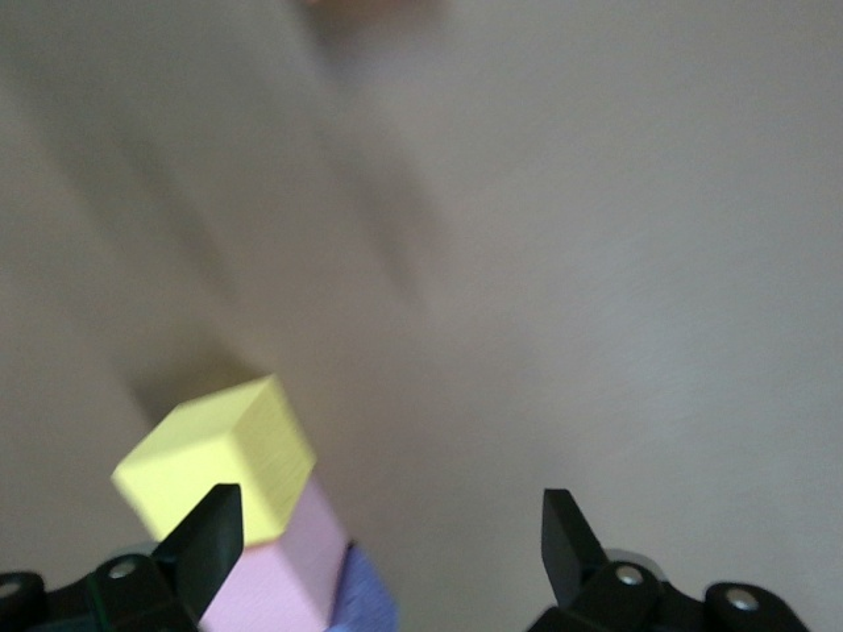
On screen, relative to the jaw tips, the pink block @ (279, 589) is lower.
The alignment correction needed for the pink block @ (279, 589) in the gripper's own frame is 0.06 m left and 0.08 m down.
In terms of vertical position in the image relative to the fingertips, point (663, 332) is further up.
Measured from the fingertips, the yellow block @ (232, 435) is 0.11 m away.
